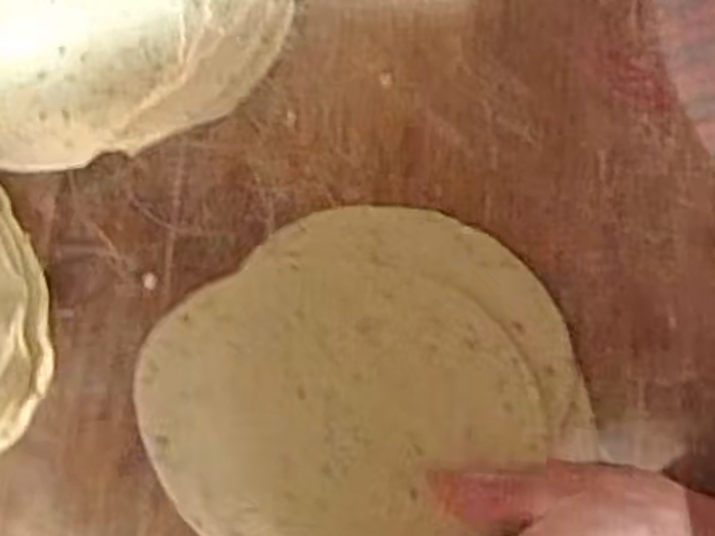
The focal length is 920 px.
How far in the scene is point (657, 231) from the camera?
41.6 centimetres

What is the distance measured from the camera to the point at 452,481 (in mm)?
391

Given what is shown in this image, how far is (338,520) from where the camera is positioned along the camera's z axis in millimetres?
397

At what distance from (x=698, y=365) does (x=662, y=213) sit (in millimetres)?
67

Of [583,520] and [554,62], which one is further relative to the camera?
[554,62]

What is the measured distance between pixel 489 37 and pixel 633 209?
101 mm

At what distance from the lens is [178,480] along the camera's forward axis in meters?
0.401

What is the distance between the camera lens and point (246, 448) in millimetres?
400

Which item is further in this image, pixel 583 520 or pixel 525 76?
pixel 525 76

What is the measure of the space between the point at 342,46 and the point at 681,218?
0.171m

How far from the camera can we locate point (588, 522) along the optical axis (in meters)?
0.369

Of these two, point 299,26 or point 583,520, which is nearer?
point 583,520

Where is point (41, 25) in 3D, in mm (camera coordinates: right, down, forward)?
(-140, -107, 390)

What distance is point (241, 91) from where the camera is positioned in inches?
16.06

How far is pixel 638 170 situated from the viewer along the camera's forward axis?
1.365ft

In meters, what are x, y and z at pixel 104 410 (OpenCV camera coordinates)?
(-0.110, 0.061, 0.402)

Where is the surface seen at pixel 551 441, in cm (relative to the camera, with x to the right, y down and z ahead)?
(8.2, 7.2, 40.4)

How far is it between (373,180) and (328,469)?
126mm

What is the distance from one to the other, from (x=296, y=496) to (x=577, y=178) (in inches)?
7.29

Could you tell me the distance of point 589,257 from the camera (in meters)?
0.415
